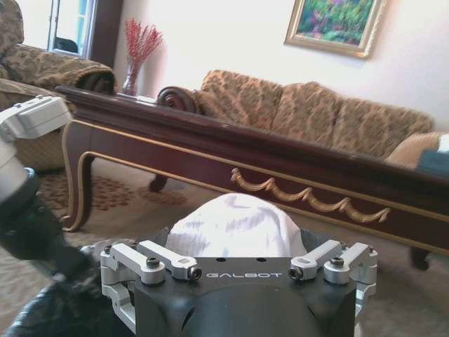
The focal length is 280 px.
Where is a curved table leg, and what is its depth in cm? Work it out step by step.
Position in the image: (77, 135)
Endpoints: (76, 230), (78, 124)
Size in the image = √((78 − 76)² + (230 − 124)²) = 106 px
Real size ≈ 38.2 cm
Distance = focal length × real size ÷ size in the image = 280 × 38.2 ÷ 106 = 100.9 cm
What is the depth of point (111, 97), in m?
0.86
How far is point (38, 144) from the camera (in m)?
1.34
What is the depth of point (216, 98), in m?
2.10
